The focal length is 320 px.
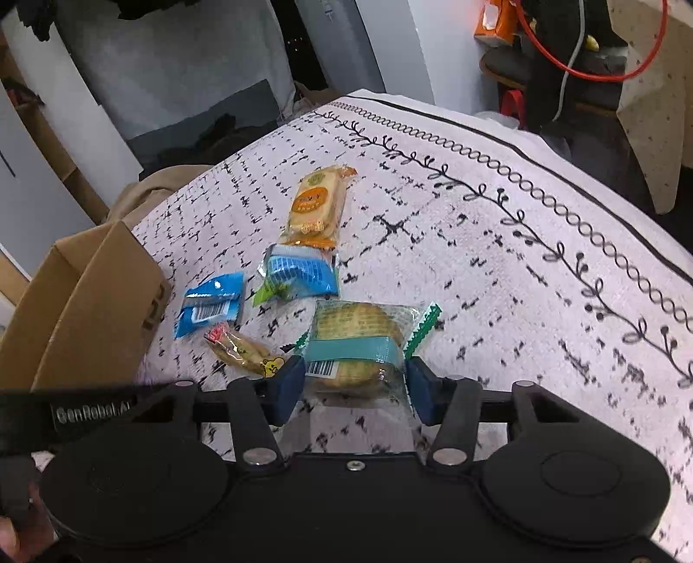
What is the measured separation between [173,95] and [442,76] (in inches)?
57.62

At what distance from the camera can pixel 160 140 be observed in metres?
1.38

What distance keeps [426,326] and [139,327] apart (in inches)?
8.92

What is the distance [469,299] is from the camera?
168 millimetres

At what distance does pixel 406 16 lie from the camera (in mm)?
520

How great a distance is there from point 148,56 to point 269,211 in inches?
66.55

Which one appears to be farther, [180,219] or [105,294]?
[180,219]

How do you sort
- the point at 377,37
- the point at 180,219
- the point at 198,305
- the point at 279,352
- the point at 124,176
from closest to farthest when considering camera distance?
the point at 279,352 < the point at 198,305 < the point at 180,219 < the point at 377,37 < the point at 124,176

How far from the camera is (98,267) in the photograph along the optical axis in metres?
0.18

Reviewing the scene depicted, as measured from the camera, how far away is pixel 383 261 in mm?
203

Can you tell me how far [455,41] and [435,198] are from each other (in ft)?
2.14

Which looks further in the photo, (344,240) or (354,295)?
(344,240)

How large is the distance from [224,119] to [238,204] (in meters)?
1.47

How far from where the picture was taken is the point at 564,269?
6.07 inches

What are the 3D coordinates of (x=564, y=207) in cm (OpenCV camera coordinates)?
(13.4, -4.9, 17.2)

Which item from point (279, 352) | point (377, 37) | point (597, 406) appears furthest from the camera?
point (377, 37)

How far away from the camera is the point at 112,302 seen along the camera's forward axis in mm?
196

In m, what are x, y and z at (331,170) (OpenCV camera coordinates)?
(-0.021, -0.094, 0.255)

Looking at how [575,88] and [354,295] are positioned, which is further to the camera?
[575,88]

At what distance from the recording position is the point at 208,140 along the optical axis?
133.6cm

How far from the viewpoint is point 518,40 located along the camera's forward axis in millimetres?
503

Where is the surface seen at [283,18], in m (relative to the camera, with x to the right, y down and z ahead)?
(-0.406, -1.468, 1.292)

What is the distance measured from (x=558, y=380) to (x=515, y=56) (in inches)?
27.87
